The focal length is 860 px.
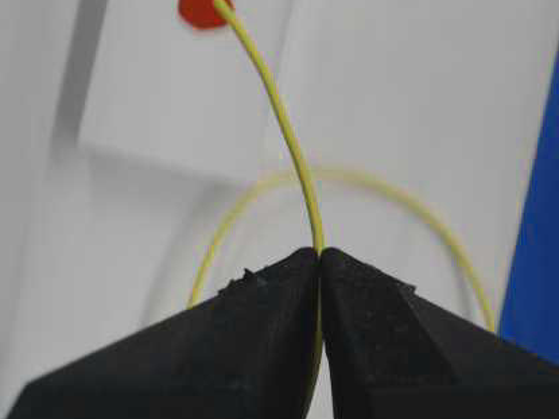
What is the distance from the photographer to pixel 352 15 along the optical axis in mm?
291

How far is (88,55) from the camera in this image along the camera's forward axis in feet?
0.917

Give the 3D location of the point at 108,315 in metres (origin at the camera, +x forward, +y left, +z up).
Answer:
(0.279, 0.056, -0.035)

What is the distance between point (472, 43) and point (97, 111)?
5.02 inches

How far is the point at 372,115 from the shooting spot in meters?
0.290

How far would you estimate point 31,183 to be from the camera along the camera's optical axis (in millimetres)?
279

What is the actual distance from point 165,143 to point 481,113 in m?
0.109

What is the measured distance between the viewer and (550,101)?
29.8 centimetres

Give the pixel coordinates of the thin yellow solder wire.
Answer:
[278,111]

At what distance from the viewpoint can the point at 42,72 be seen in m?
0.279

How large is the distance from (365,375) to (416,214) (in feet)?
0.691

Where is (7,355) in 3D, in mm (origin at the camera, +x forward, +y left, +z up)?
(277, 87, -47)

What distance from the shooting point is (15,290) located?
0.277 metres

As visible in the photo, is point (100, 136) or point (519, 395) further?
point (100, 136)

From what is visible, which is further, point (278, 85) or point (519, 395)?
point (278, 85)

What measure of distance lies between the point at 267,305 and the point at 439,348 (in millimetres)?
26

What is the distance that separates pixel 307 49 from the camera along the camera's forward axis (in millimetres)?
290
